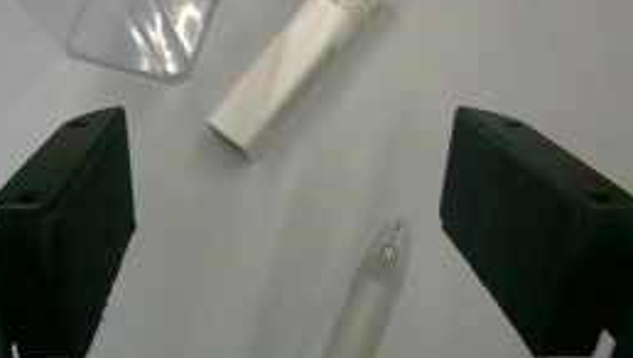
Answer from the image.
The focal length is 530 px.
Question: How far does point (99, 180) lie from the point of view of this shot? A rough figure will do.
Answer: around 9 centimetres

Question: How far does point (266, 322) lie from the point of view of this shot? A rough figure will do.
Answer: around 19 centimetres

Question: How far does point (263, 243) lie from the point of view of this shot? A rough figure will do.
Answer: around 20 centimetres

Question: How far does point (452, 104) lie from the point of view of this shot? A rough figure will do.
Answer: around 21 centimetres

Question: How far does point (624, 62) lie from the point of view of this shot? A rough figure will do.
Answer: around 22 centimetres

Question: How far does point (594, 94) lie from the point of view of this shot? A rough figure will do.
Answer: around 21 centimetres

